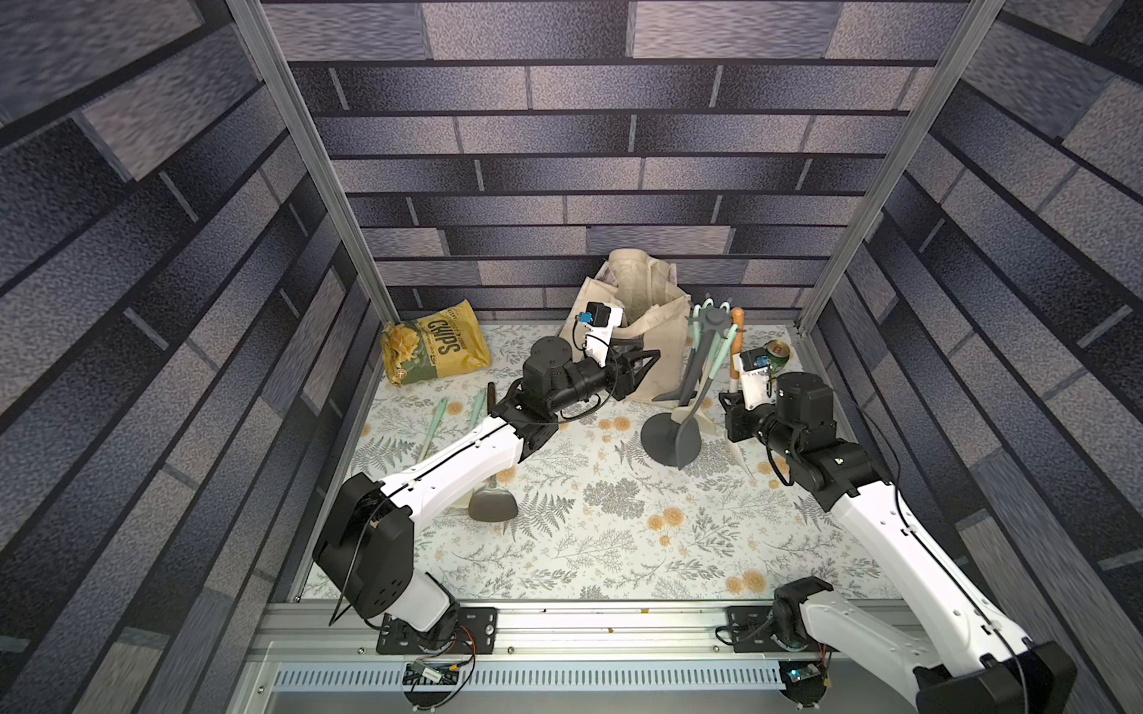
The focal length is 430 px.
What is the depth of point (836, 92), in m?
0.823
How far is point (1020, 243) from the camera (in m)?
0.654
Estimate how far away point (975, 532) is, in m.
0.734
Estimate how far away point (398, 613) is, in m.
0.550
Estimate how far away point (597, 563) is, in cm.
83.0
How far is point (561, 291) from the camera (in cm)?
119.2
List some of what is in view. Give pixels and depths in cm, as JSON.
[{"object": "aluminium rail frame", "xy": [643, 661], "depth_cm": 75.3}, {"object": "yellow green chips bag", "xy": [452, 340], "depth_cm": 109.7}]
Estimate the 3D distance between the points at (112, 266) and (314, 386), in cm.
43.6
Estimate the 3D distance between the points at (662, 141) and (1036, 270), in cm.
64.9
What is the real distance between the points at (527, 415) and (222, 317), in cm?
50.4
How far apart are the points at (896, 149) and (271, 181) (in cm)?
121.1
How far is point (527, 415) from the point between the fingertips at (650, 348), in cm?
24.1
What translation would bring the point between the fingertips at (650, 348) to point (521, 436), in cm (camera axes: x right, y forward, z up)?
-19.6, -14.2, -12.2
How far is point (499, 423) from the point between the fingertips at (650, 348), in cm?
28.5
